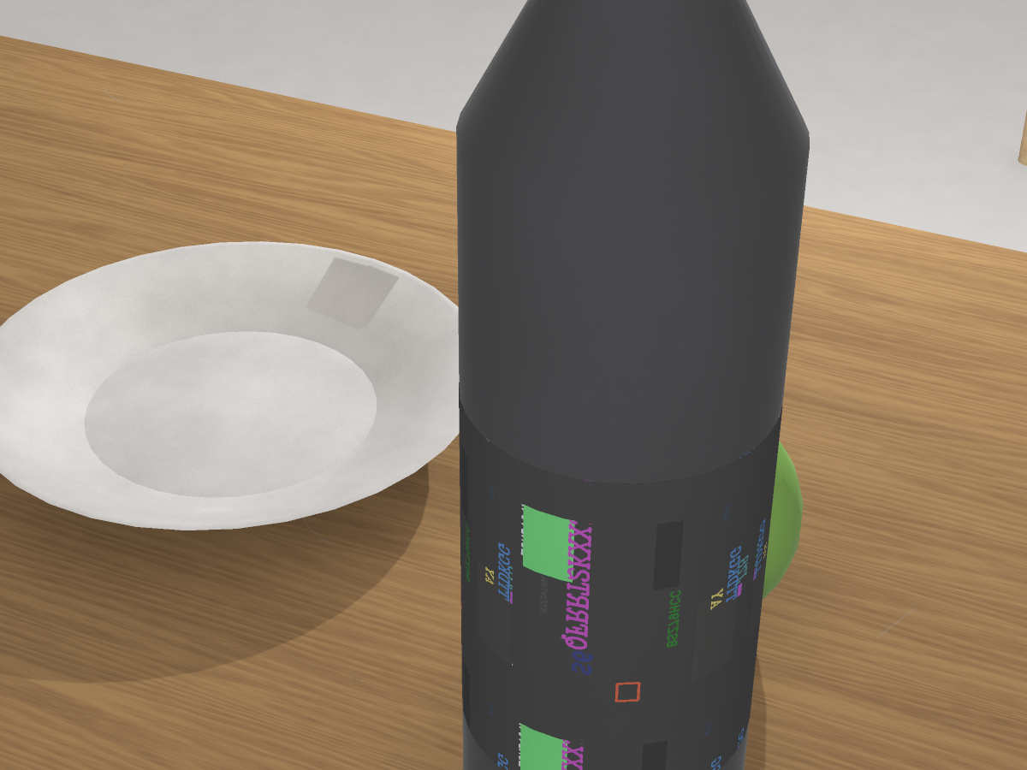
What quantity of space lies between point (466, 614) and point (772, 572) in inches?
5.38

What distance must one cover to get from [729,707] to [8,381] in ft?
1.165

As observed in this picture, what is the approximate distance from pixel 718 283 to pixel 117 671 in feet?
0.966

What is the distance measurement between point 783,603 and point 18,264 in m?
0.400

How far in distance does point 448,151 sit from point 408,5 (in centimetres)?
190.3

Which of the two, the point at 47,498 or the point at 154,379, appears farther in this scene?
the point at 154,379

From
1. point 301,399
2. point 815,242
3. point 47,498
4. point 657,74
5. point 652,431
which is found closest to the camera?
point 657,74

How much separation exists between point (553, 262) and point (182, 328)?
1.302 ft

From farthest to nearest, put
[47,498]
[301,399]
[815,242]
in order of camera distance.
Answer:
[815,242], [301,399], [47,498]

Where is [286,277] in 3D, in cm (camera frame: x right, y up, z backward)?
(-10.0, 4.7, -83.4)

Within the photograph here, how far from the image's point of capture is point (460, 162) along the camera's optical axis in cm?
46.7

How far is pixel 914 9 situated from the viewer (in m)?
2.816

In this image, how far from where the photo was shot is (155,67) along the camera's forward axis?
263.1cm

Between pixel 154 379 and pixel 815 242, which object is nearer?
pixel 154 379

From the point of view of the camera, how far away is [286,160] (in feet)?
3.149

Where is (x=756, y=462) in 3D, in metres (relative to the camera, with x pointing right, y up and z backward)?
(0.064, -0.020, -0.498)

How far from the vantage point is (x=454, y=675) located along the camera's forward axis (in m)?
0.647

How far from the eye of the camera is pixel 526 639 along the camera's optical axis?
0.521 meters

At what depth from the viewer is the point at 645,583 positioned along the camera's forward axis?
0.499 meters

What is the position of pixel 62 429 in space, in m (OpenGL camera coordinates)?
(-0.179, -0.017, -0.752)

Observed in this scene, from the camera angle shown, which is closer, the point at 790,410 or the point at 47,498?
the point at 47,498

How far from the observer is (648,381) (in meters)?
0.463

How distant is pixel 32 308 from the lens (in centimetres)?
79.7
